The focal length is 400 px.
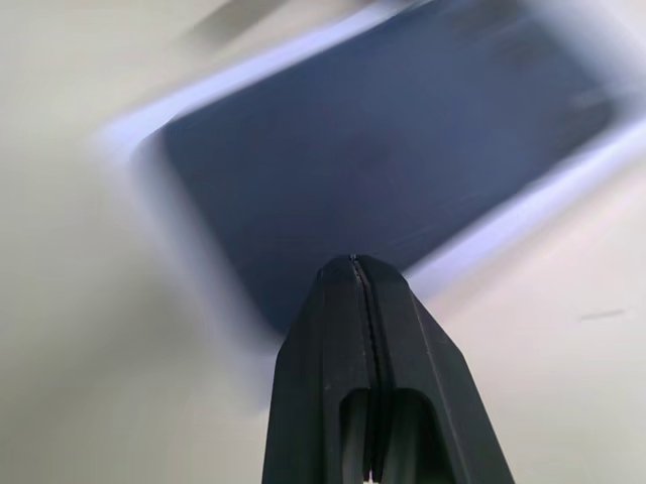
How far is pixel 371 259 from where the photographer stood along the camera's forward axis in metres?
0.085

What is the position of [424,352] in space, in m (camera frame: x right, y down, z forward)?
(0.017, 0.018, 0.064)

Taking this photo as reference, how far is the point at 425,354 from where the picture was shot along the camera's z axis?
0.209ft

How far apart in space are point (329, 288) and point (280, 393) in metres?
0.021

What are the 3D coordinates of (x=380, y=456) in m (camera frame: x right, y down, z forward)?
(0.010, 0.035, 0.064)

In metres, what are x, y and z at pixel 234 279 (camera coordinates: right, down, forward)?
(-0.021, 0.010, 0.101)

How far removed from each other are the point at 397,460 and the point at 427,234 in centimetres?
6.3

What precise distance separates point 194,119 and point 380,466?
10.5 cm

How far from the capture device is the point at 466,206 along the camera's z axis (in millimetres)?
116

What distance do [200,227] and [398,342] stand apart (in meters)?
0.064

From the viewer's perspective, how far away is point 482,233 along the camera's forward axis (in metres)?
0.116

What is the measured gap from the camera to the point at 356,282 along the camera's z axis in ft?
0.255

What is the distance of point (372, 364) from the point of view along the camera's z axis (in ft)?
0.204

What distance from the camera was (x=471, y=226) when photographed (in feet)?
0.377

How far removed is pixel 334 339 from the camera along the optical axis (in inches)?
2.54

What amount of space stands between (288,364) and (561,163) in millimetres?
115

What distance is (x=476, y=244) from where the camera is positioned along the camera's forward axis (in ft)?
0.376
